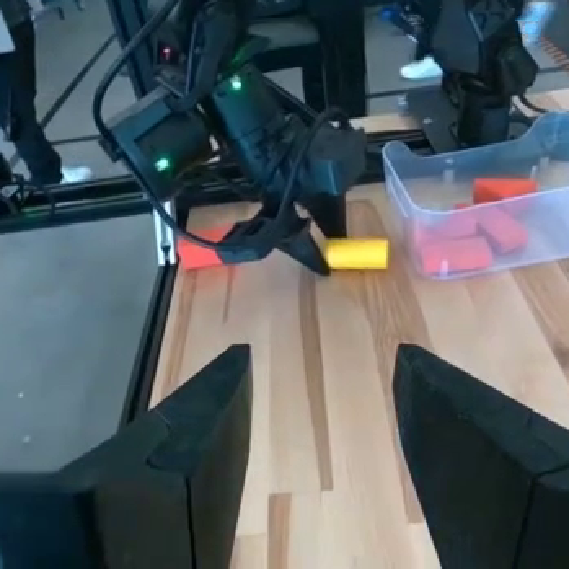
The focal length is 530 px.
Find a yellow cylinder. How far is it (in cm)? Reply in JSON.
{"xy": [352, 253], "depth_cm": 49.9}
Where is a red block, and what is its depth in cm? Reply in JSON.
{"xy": [504, 232], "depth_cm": 44.9}
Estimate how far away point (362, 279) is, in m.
0.503
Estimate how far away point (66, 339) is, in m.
1.738
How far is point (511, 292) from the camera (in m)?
0.460
